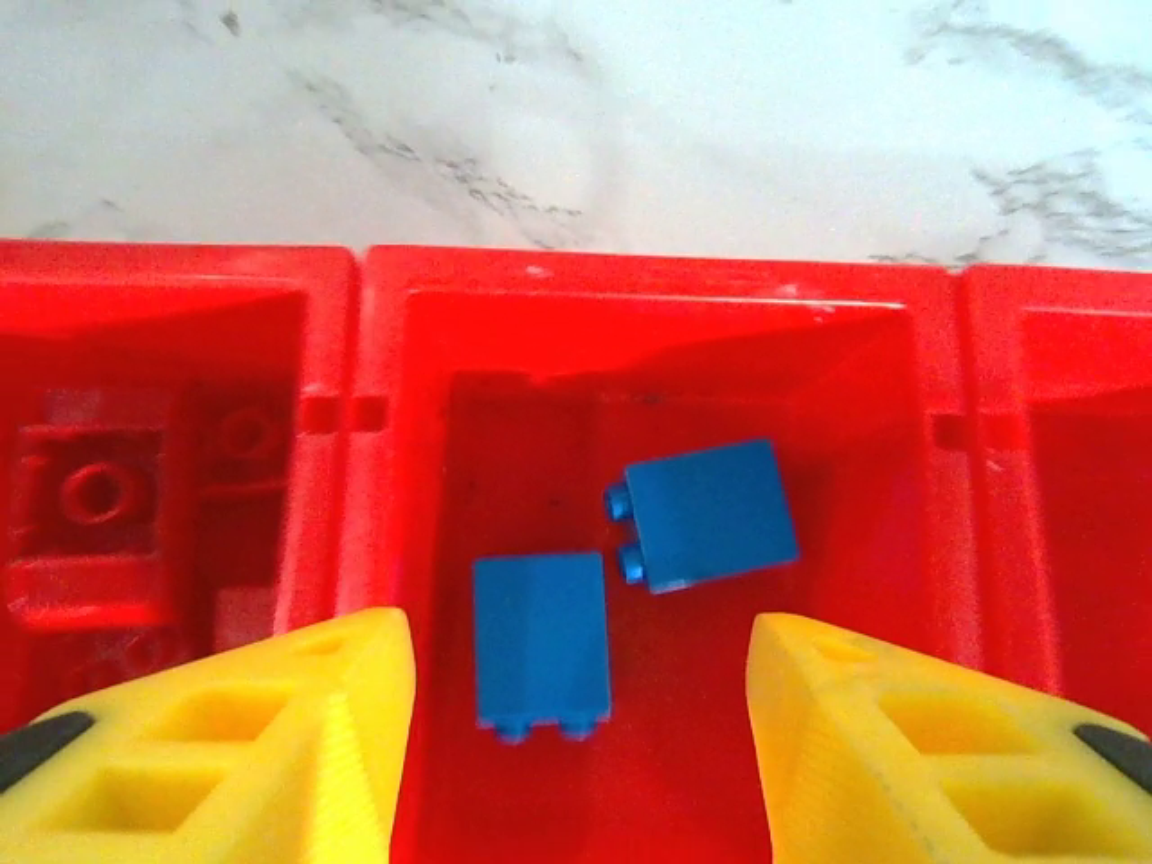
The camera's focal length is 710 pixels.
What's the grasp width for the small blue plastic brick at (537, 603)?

roughly 0.031 m

